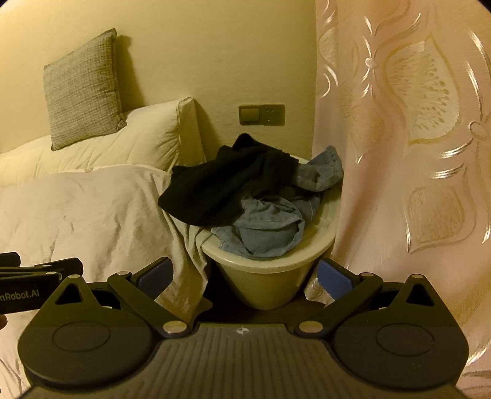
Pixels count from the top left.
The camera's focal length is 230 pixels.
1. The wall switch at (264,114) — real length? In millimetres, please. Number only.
179
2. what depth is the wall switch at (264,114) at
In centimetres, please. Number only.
82.6
